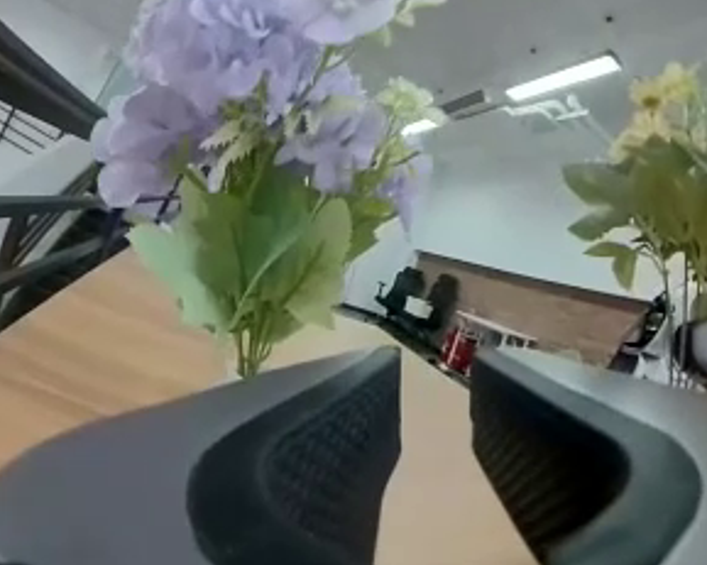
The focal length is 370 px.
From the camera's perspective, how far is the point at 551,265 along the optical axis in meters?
3.728

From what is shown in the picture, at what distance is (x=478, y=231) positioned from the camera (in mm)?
4749

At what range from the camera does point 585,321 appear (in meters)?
3.409

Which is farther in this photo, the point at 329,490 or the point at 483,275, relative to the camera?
the point at 483,275

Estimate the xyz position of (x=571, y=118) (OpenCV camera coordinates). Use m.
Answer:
(1.973, -1.418, 2.729)

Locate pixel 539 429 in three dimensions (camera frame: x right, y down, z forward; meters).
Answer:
(0.041, 0.037, 0.081)

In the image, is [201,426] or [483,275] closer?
[201,426]

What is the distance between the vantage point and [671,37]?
164.0cm

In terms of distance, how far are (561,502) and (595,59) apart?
2.865 m

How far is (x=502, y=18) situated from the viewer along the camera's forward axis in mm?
2347

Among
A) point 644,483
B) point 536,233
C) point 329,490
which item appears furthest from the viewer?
point 536,233

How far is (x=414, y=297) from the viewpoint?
5.343 meters

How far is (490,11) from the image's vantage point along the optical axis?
7.647 ft

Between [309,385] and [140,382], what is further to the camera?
[140,382]

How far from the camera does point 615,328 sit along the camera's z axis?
10.279 feet

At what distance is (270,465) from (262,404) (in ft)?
0.054

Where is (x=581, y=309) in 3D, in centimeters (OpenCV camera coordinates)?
(232.0, 39.1, 346.9)

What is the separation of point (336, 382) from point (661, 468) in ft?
0.241

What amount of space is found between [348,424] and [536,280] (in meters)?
4.401

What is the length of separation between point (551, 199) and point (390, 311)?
108.35 inches

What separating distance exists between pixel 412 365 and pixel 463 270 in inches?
171.02

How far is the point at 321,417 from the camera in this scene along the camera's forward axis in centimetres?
8.6

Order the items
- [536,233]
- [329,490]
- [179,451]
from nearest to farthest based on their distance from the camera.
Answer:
[179,451], [329,490], [536,233]
